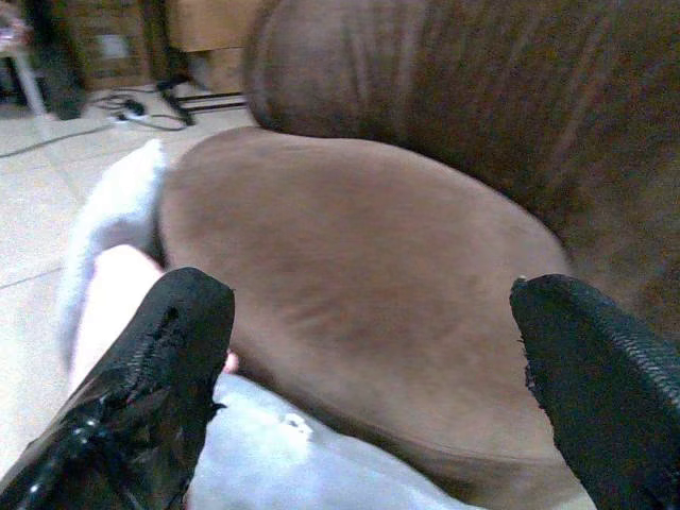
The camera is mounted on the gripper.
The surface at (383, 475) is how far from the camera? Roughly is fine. 0.33m
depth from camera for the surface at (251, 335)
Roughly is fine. 0.44m
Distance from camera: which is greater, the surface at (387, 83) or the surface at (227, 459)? the surface at (387, 83)
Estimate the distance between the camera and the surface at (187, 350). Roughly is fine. 0.07m
